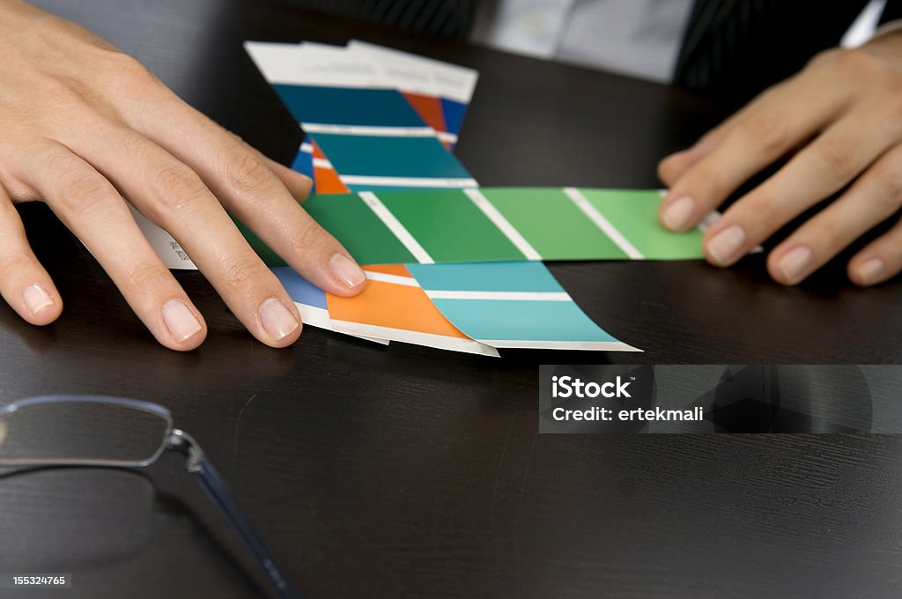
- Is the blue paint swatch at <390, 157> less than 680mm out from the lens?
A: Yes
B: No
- A
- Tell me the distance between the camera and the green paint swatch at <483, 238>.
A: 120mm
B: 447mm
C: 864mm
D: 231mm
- B
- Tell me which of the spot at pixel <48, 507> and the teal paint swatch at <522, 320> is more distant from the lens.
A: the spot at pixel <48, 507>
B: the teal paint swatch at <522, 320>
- B
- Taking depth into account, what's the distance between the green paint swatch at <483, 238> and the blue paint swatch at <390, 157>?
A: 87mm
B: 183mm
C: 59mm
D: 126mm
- C
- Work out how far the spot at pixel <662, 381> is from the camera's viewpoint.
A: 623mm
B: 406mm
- B
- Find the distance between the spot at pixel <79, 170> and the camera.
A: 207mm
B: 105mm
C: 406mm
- C
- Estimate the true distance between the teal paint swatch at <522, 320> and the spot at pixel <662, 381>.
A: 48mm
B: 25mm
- A
